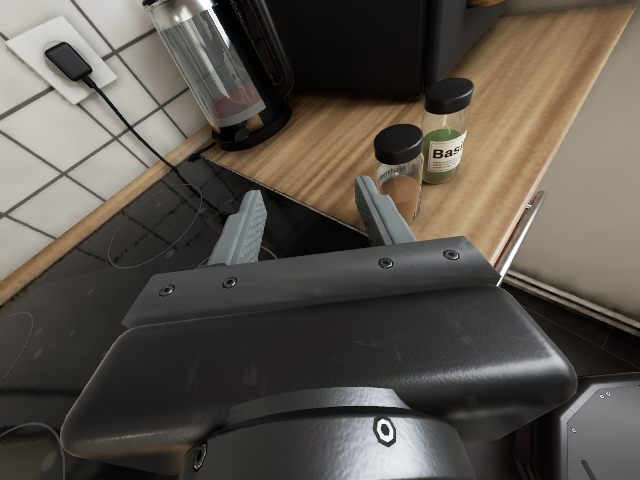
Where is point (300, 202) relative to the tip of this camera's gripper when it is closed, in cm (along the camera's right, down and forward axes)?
(-1.9, -2.0, 14.8)

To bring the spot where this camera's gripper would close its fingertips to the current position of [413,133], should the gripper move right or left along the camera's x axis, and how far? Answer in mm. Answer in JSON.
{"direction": "right", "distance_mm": 82}

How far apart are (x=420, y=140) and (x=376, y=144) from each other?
0.109 ft

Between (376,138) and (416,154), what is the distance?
36mm

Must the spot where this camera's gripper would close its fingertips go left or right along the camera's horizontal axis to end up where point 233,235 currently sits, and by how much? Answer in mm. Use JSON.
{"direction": "left", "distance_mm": 36}

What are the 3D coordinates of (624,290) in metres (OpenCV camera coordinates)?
(0.926, 0.154, 0.692)

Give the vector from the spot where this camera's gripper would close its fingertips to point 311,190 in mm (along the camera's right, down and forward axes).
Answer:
(-4, -39, 163)

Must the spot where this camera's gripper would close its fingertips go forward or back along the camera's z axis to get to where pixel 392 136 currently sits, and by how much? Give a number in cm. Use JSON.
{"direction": "forward", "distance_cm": 2.6}

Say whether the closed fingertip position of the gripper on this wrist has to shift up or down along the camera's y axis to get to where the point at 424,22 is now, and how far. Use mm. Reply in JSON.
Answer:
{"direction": "up", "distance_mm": 247}

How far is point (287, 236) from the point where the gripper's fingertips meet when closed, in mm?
128

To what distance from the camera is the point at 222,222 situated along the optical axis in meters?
0.34

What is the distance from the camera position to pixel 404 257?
7.3 centimetres

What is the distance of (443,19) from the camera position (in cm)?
28.2

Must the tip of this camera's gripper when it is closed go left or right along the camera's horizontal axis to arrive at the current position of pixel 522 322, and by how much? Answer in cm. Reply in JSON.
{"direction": "right", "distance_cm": 5.4}

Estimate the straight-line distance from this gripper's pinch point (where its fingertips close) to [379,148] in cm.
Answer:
7.3

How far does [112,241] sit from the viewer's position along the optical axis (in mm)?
396

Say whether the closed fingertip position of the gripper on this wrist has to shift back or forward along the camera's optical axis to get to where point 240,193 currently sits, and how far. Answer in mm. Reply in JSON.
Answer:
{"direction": "forward", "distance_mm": 202}

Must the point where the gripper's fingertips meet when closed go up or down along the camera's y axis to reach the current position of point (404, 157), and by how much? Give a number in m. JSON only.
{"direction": "up", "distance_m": 0.033}

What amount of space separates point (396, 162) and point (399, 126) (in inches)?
1.36

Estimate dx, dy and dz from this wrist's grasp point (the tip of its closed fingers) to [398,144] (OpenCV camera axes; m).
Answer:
(0.069, -0.044, 0.018)
